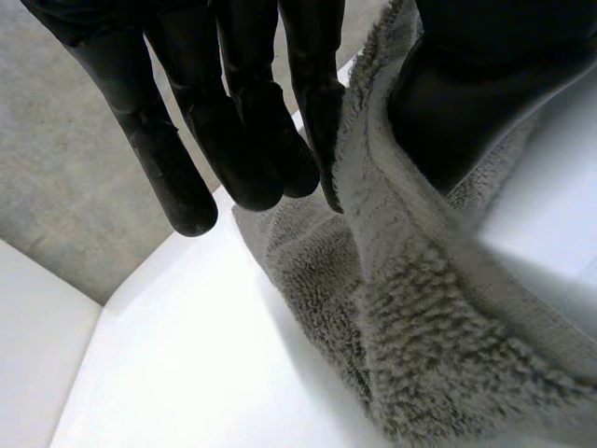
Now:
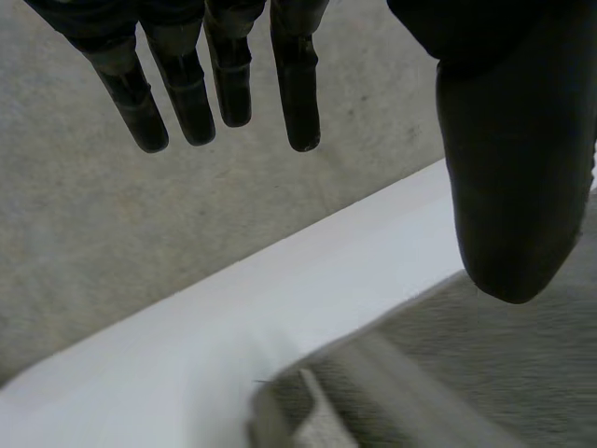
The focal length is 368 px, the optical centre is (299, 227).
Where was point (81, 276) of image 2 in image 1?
[126, 200]
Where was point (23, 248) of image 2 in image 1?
[68, 189]
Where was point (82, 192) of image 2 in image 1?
[93, 122]
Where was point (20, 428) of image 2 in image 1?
[125, 322]
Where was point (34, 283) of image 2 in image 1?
[91, 216]
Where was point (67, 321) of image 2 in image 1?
[132, 242]
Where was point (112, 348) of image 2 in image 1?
[174, 250]
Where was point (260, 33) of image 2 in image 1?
out of view
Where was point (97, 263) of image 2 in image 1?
[135, 184]
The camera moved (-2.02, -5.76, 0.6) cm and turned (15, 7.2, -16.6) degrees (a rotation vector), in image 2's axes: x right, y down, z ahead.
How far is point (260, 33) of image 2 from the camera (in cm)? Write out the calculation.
Same point in image 1: out of view, so can't triangulate
Depth by eye: about 57.6 cm
